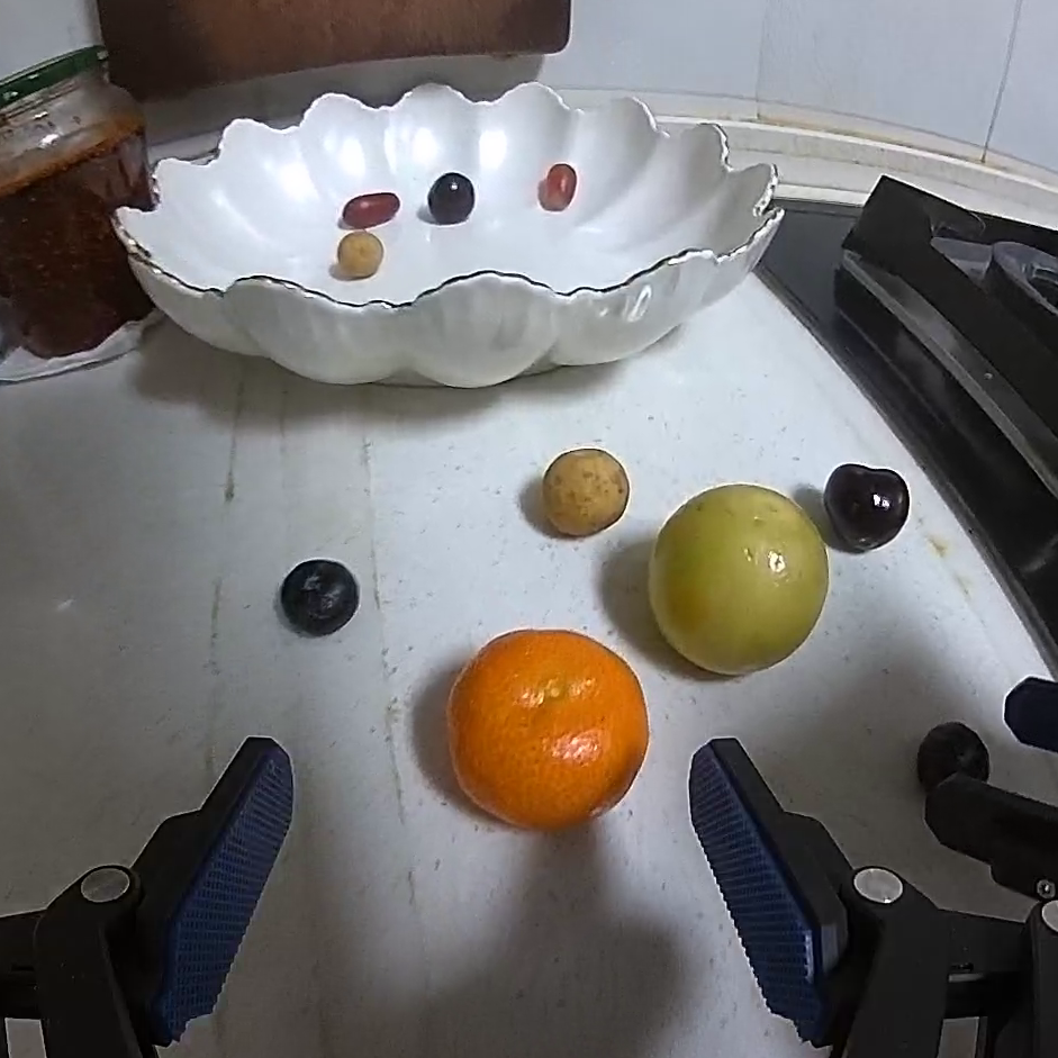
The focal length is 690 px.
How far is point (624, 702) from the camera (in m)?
0.14
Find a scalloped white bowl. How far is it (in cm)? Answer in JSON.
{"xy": [453, 333], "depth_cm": 19.1}
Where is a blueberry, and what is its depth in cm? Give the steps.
Pixel: (318, 596)
Edges: (279, 598), (359, 598)
Span in pixels = 359 - 279 = 80 px
Physical span ≈ 2.2 cm
Distance = focal length × physical span / span in pixels = 690 × 2.2 / 80 = 19.0 cm
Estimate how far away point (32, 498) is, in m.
0.23
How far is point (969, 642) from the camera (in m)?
0.18
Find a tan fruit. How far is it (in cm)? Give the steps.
Pixel: (585, 490)
Edges: (539, 493), (630, 493)
Span in pixels = 630 - 539 = 91 px
Physical span ≈ 2.7 cm
Distance = focal length × physical span / span in pixels = 690 × 2.7 / 91 = 20.5 cm
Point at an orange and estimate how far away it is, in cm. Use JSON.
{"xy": [548, 743], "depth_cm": 13.4}
